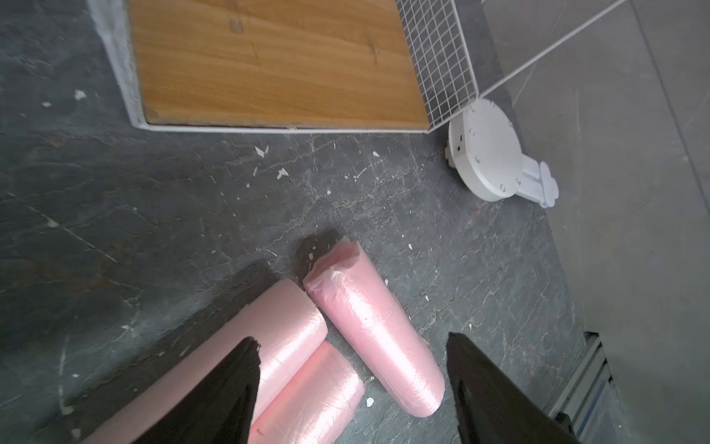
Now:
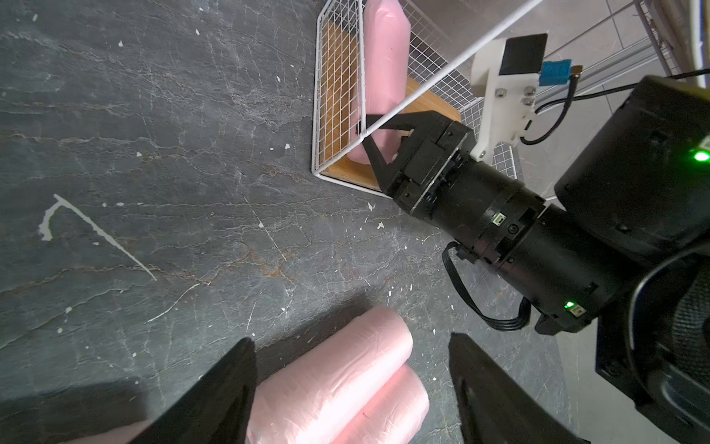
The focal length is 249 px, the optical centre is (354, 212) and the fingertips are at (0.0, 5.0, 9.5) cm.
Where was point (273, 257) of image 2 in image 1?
[89, 263]
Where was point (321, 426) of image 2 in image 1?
out of view
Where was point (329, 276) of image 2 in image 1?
[202, 261]
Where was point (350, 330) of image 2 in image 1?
[233, 326]
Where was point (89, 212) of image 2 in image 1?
out of view
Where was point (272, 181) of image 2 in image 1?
[59, 153]
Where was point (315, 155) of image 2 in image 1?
[132, 100]
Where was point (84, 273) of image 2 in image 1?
out of view
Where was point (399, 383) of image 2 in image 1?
[314, 373]
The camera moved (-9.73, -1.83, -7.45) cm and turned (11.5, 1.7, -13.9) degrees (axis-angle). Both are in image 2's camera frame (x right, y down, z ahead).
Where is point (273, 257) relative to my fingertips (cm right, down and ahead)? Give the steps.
Match in image 1: (89, 263)
Lens distortion: small
Corrected for the turn = (89, 263) rotated by (-11.5, -1.7, 13.9) degrees = (51, 247)
Parallax in x = 51 - 273 = -222 px
Pixels from centre = 51 - 354 = -303 px
Depth = (focal length · move right - pixels from centre · move ahead) / parallax = (249 · (-9.73) - (-303) · (-7.45)) / (-222) = (-2422.77 - 2257.35) / (-222) = -4680.12 / (-222) = 21.1 cm
Right of the camera ≈ -6.8 cm
Down from the camera ≈ 3.6 cm
From the fingertips = (right, down, depth) - fingertips = (-6.8, 3.6, 21.1) - (0.0, 5.0, 9.5) = (-6.8, -1.4, 11.6) cm
Would closing now pinch that exact spot? no
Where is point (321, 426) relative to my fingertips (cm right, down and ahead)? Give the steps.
Match in image 1: out of view, so can't triangulate
Depth by eye ≈ 15.8 cm
Right of the camera ≈ -2.1 cm
Down from the camera ≈ 12.8 cm
From the fingertips = (right, down, depth) - fingertips = (-2.1, 12.8, 15.8) - (0.0, 5.0, 9.5) = (-2.1, 7.8, 6.3) cm
Would closing now pinch that exact spot? no
